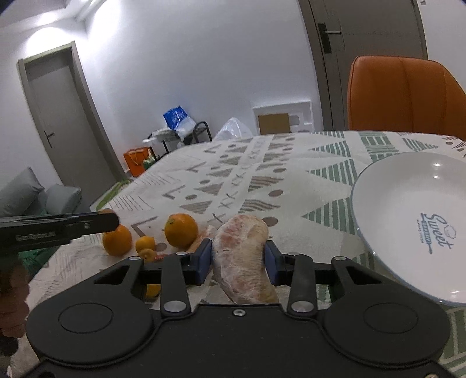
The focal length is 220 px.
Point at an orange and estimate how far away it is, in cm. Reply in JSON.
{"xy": [180, 230], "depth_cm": 22.6}
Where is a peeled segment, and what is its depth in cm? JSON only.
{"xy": [240, 240], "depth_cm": 12.3}
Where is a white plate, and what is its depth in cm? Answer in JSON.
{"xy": [408, 200], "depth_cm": 19.0}
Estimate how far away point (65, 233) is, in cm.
12.7
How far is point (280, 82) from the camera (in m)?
1.453
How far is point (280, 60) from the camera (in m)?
1.349
